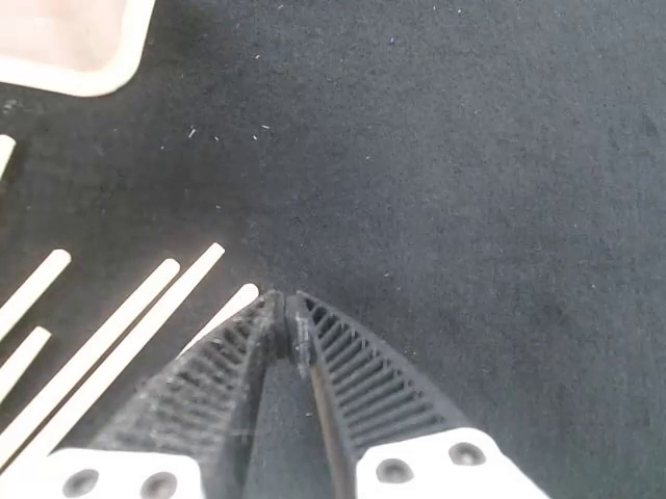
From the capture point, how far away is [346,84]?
0.185 m

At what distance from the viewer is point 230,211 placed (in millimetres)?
164

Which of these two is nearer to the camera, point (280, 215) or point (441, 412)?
point (441, 412)

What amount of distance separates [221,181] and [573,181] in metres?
0.137

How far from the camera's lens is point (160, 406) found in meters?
0.091

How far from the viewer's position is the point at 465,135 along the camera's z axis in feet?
0.614

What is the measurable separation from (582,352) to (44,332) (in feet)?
0.585

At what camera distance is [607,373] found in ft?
0.552

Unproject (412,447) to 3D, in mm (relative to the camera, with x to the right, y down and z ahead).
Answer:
(14, 35, 80)

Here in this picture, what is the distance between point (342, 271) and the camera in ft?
0.538

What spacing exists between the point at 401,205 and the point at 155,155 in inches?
3.52

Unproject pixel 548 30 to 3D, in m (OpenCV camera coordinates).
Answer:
(0.097, -0.093, 0.208)

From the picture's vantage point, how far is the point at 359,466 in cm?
7.7

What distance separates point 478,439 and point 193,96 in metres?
0.148

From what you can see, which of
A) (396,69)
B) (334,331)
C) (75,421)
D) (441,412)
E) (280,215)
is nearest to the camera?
(441,412)

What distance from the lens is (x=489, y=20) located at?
20.5cm

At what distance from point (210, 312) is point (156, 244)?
0.095 ft

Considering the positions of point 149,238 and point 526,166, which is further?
point 526,166

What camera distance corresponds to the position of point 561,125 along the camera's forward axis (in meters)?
0.196

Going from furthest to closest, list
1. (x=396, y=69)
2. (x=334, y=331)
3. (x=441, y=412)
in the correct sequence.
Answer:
(x=396, y=69)
(x=334, y=331)
(x=441, y=412)

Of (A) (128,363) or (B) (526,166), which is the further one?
(B) (526,166)

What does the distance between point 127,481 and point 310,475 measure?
0.084m

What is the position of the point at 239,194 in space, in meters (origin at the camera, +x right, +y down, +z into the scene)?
(-0.031, -0.017, 0.166)
